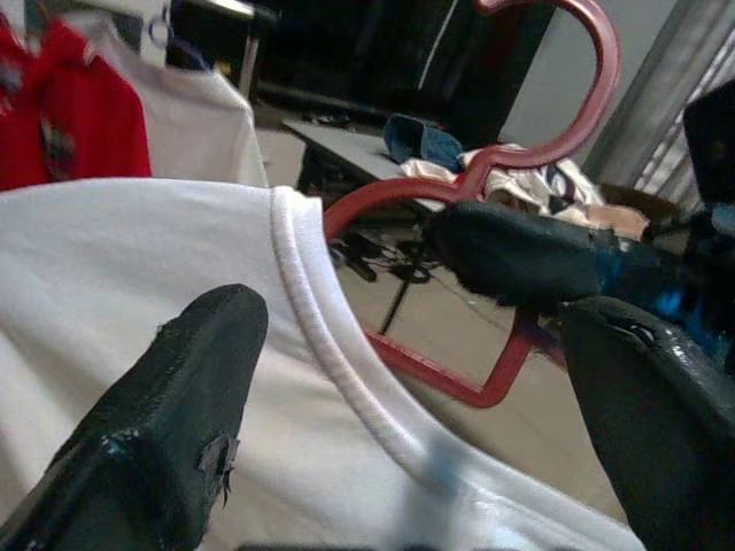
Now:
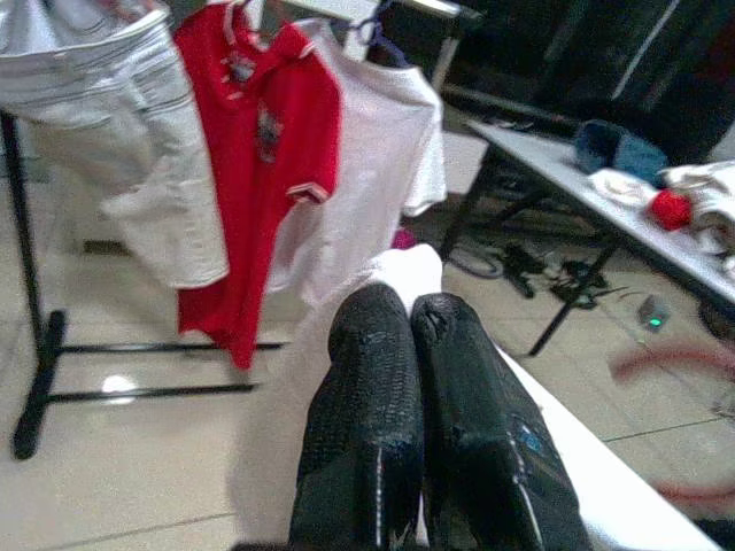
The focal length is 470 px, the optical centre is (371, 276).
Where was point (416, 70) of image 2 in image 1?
[219, 74]
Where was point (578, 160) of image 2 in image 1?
[389, 151]
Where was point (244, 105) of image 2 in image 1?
[19, 118]
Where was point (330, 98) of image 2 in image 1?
[129, 106]
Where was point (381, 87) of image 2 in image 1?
[186, 93]
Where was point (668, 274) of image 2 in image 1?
hidden
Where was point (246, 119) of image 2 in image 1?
[25, 135]
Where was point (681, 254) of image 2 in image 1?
hidden
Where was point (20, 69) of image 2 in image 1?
out of view
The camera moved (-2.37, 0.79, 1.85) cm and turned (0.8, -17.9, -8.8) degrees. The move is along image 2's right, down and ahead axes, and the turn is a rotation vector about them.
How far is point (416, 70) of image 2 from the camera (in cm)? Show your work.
Same point in image 1: (219, 74)
Lens distortion: small
With the camera's turn undone = (219, 74) rotated by (-0.8, 17.9, 8.8) degrees = (401, 81)
Disparity in x = 401 - 416 = -15 px
Pixels from centre = 401 - 371 = 30 px
Depth = (focal length * move right - pixels from centre * move ahead) / disparity = (470 * (-2.37) - 30 * 1.85) / (-15) = (-1113.9 - 55.5) / (-15) = -1169.4 / (-15) = 78.0 cm
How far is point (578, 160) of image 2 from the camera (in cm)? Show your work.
Same point in image 1: (389, 151)
Lens distortion: small
With the camera's turn undone = (389, 151) rotated by (-0.8, 17.9, 8.8) degrees = (562, 166)
Disparity in x = 562 - 578 = -16 px
Pixels from centre = 562 - 371 = 191 px
Depth = (focal length * move right - pixels from centre * move ahead) / disparity = (470 * (-2.37) - 191 * 1.85) / (-16) = (-1113.9 - 353.35) / (-16) = -1467.25 / (-16) = 91.7 cm
